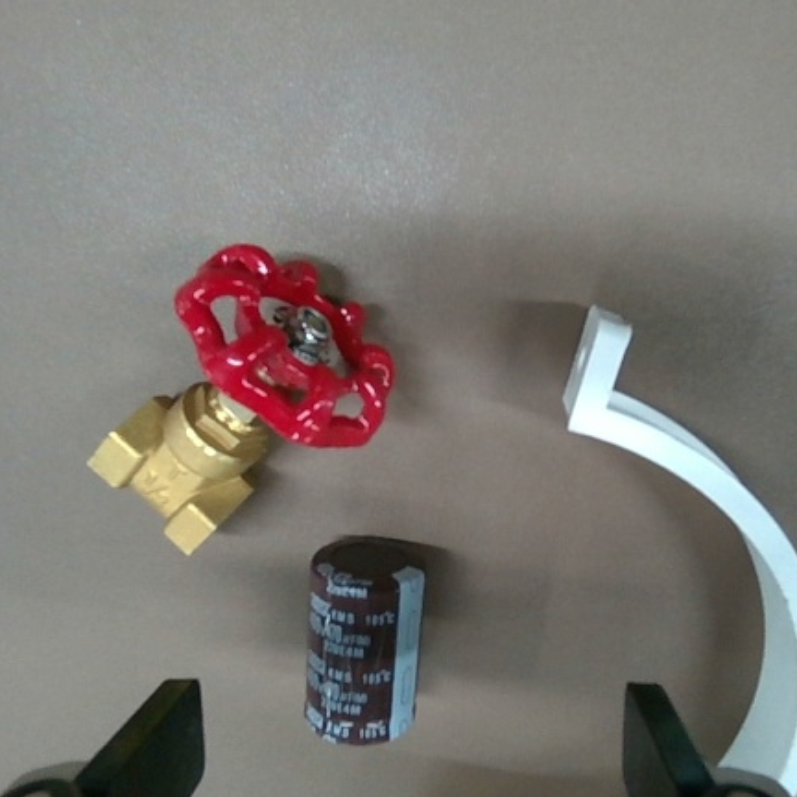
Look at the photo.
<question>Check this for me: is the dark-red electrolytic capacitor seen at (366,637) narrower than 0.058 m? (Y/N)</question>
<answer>Y</answer>
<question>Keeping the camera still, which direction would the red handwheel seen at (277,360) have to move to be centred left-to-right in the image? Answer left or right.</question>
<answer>right</answer>
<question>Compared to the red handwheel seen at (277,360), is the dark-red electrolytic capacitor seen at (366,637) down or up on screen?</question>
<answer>down</answer>
